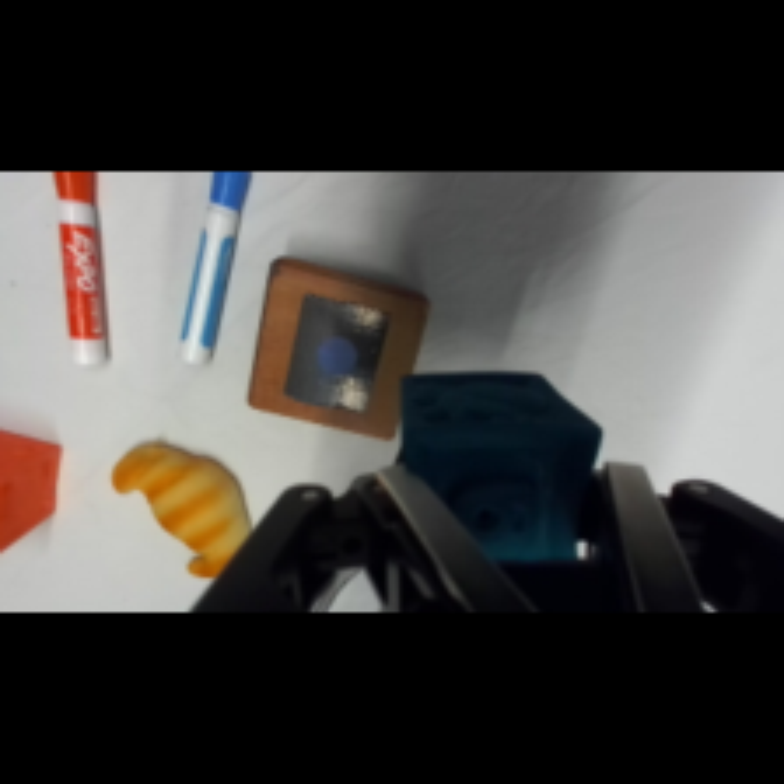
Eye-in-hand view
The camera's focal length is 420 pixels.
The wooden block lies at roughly 23 centimetres from the camera.
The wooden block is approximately 9 centimetres in width.
